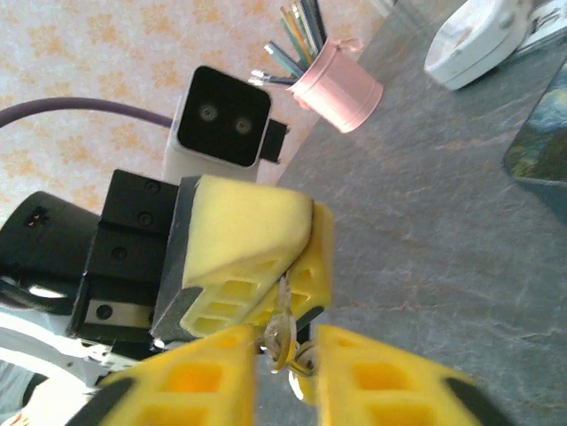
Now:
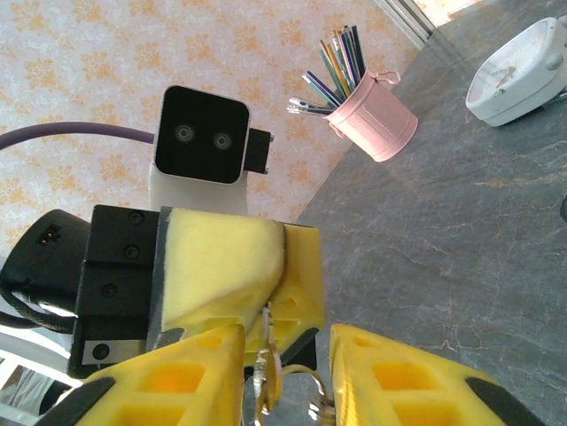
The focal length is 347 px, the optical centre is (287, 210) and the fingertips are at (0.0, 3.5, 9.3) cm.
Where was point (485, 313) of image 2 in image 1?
[441, 272]
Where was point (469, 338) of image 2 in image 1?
[426, 297]
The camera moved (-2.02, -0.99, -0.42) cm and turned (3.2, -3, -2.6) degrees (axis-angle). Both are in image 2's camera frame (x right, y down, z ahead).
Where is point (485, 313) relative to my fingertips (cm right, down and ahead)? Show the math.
Match in image 1: (441, 272)
Lens distortion: small
Without the rotation = (441, 272) rotated by (-3.2, 3, 2.6) degrees = (462, 302)
Parallax in x = 462 - 485 = -23 px
Pixels from centre = 462 - 287 = 175 px
Depth = (focal length * move right - pixels from centre * move ahead) / parallax = (347 * (-2.02) - 175 * (-0.42)) / (-23) = (-700.94 - (-73.5)) / (-23) = -627.44 / (-23) = 27.3 cm
Right of the camera ≈ 15.7 cm
Down from the camera ≈ 8.2 cm
Offset = (right, down, depth) - fingertips = (15.7, 8.2, 27.3) - (0.0, 3.5, 9.3) = (15.7, 4.7, 18.0) cm
Between the fingers? no
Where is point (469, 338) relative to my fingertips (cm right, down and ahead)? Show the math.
Match in image 1: (426, 297)
Lens distortion: small
Without the rotation = (426, 297) rotated by (-3.2, 3, 2.6) degrees = (445, 327)
Parallax in x = 445 - 469 = -24 px
Pixels from centre = 445 - 287 = 158 px
Depth = (focal length * move right - pixels from centre * move ahead) / parallax = (347 * (-2.02) - 158 * (-0.42)) / (-24) = (-700.94 - (-66.36)) / (-24) = -634.58 / (-24) = 26.4 cm
Right of the camera ≈ 13.9 cm
Down from the camera ≈ 9.9 cm
Offset = (right, down, depth) - fingertips = (13.9, 9.9, 26.4) - (0.0, 3.5, 9.3) = (13.9, 6.4, 17.1) cm
Between the fingers? no
